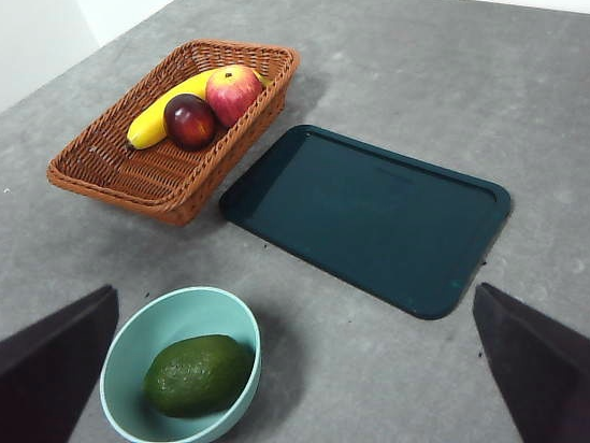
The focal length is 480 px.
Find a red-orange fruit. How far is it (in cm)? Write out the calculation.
Position in the image: (233, 95)
Edge pixels: (211, 108), (254, 70)
Apparent size = sqrt((254 - 211)**2 + (108 - 70)**2) = 57 px
True size ~ 7.0 cm
Depth = focal length * true size / apparent size = 480 * 7.0 / 57 = 58.9 cm
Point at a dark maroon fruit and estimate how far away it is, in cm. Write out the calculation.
Position in the image: (190, 120)
Edge pixels: (172, 139), (207, 104)
Apparent size = sqrt((207 - 172)**2 + (139 - 104)**2) = 49 px
True size ~ 5.9 cm
Depth = focal length * true size / apparent size = 480 * 5.9 / 49 = 57.8 cm
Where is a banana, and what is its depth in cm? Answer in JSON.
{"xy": [147, 127], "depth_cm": 59.2}
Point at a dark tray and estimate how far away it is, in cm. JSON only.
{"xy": [368, 216], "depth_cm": 48.2}
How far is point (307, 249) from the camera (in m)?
0.466
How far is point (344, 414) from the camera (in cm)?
36.0
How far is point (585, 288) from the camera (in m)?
0.394
